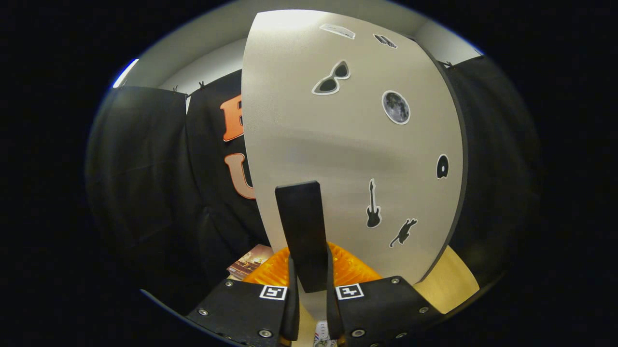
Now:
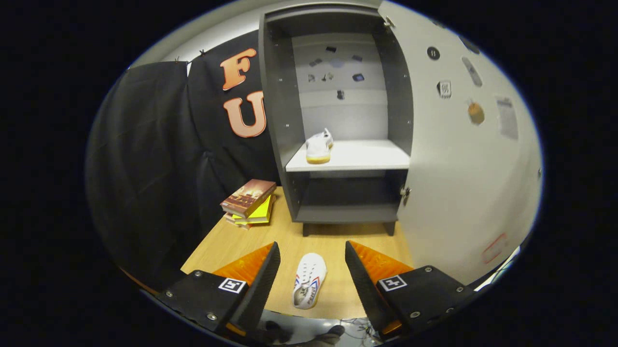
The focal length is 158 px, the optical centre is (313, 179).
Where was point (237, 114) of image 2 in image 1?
[239, 172]
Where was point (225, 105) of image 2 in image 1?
[226, 159]
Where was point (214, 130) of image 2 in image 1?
[215, 182]
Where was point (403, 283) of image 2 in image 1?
on the gripper
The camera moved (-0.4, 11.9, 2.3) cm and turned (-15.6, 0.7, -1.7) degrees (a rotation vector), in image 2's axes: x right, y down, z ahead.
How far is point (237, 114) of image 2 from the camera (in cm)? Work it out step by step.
Match in image 1: (239, 172)
Lens distortion: too large to triangulate
Depth ≈ 70.6 cm
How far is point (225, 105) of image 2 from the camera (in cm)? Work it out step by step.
Match in image 1: (226, 159)
Lens distortion: too large to triangulate
Depth ≈ 68.4 cm
